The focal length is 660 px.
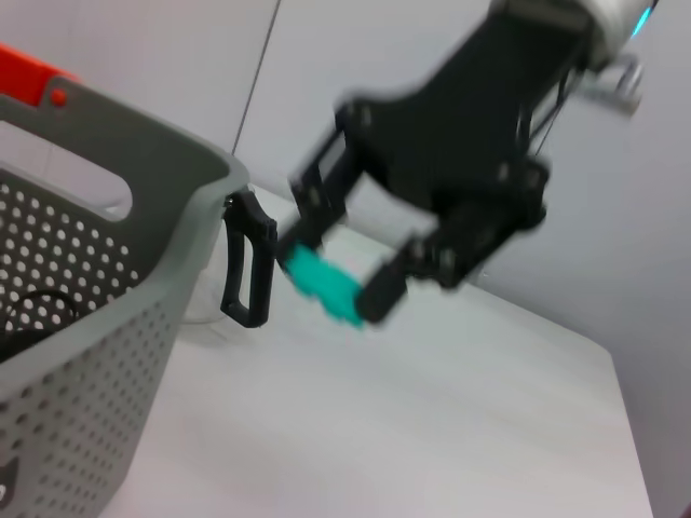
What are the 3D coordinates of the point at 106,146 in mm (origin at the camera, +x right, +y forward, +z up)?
(-124, 353, 63)

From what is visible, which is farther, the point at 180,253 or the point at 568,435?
the point at 568,435

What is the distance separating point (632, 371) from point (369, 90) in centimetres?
53.9

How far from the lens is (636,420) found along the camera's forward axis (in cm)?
95.8

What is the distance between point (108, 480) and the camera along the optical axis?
32.6 cm

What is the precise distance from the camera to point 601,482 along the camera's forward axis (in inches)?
22.73

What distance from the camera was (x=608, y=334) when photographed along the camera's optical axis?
927 mm

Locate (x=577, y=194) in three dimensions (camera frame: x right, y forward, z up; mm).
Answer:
(315, 875, 91)

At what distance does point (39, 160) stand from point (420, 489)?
1.394ft

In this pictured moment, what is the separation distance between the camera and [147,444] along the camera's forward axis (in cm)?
41.5

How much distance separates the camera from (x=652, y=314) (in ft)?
2.964

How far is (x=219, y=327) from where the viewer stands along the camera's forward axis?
0.571 m

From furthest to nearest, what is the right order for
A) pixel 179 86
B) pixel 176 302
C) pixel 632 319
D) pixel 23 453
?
1. pixel 632 319
2. pixel 179 86
3. pixel 176 302
4. pixel 23 453

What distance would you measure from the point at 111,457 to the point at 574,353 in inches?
25.86

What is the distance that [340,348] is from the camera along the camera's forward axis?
0.615 meters

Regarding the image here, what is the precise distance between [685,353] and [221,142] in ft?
2.317

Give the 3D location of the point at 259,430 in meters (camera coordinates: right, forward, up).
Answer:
(-0.056, 0.466, -0.118)

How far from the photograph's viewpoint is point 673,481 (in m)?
0.973

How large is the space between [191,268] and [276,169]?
2.244ft

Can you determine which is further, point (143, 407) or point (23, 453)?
point (143, 407)

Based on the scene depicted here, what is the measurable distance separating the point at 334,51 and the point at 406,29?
0.327 feet

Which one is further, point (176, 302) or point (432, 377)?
point (432, 377)

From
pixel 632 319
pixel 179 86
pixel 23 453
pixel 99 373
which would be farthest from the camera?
pixel 632 319
